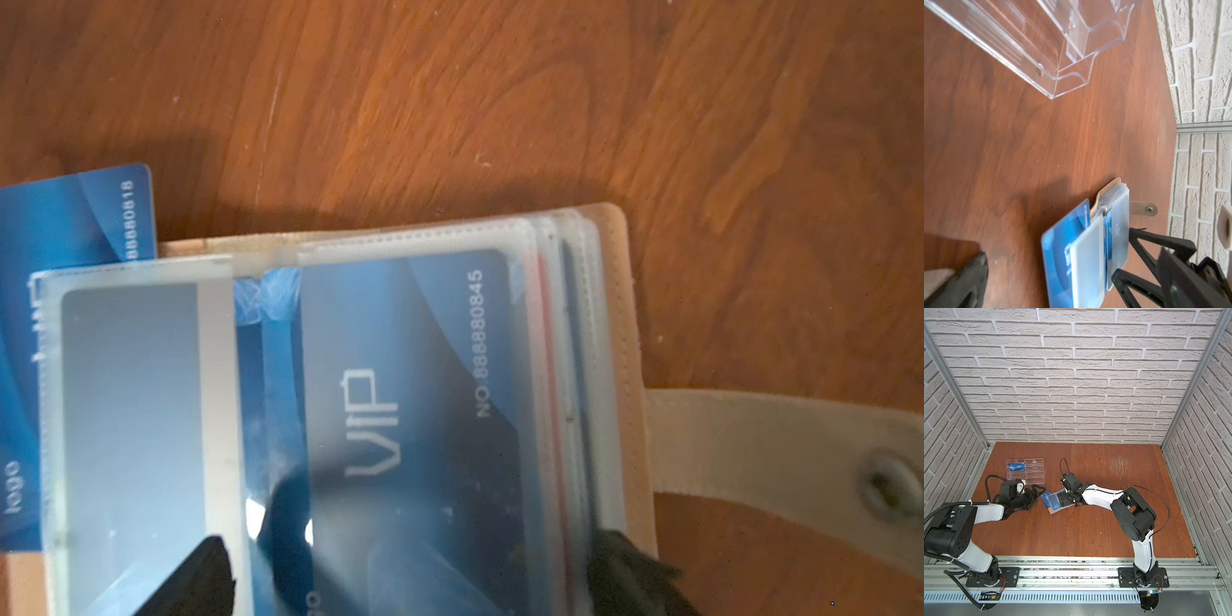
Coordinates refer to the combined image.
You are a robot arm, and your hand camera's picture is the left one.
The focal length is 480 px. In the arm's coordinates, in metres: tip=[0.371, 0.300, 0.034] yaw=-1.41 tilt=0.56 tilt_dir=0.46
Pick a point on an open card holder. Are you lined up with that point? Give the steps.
Open card holder: pixel (265, 390)
Going straight down, the gripper lands at: (417, 564)
Gap right in the picture: about -0.034 m
Gap up in the picture: about 0.031 m
Picture right, in the arm's axes = (cos(yaw), sin(yaw)) = (cos(-1.41), sin(-1.41)) = (0.160, -0.987)
Picture up, in the arm's axes = (-sin(yaw), cos(yaw)) = (0.987, 0.160)
Move = gap right * picture right + gap up * picture up = -0.034 * (0.160, -0.987) + 0.031 * (0.987, 0.160) = (0.025, 0.039) m
Goal = tip + move = (0.371, 0.300) + (0.025, 0.039) = (0.396, 0.339) m
Distance to move = sqrt(0.025^2 + 0.039^2) = 0.046 m
Lined up (within 0.02 m)? 0.046 >= 0.02, so no
